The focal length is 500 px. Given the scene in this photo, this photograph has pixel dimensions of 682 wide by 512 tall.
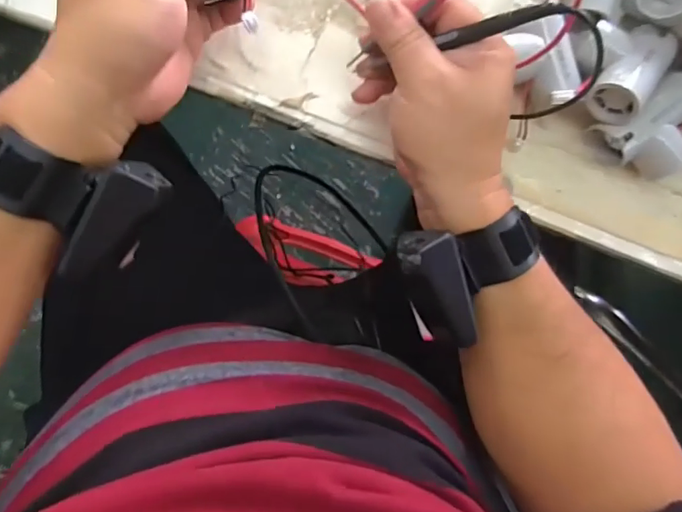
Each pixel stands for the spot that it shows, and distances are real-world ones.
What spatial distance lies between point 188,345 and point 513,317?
8.25 inches

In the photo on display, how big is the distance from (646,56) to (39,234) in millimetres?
389

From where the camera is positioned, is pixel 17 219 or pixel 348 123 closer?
pixel 17 219

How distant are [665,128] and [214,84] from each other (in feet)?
1.02

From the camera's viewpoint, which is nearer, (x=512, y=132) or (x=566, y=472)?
(x=566, y=472)

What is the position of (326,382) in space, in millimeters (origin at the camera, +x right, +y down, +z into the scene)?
(-10, 73, 319)

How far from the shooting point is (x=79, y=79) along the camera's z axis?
0.23m

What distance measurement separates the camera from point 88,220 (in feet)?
0.84

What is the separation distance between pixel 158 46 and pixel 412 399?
26.3 cm

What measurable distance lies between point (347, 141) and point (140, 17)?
0.17 m

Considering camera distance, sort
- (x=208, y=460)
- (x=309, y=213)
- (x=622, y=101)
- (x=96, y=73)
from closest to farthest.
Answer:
(x=96, y=73) → (x=208, y=460) → (x=622, y=101) → (x=309, y=213)

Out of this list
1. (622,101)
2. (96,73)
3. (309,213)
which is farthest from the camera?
(309,213)

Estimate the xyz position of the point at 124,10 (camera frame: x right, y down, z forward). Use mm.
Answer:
(-103, -116, 218)

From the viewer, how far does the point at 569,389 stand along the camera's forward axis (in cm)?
30.3

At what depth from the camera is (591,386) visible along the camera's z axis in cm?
30.5

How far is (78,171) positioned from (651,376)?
1.16 m

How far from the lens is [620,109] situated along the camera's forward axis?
0.33 meters

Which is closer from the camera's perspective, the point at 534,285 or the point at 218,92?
the point at 534,285

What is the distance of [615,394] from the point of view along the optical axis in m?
0.31

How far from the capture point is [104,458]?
268mm

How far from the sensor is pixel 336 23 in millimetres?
342

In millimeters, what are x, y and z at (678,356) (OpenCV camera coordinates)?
(685, 193, 1086)

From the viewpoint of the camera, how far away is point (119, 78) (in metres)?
0.23
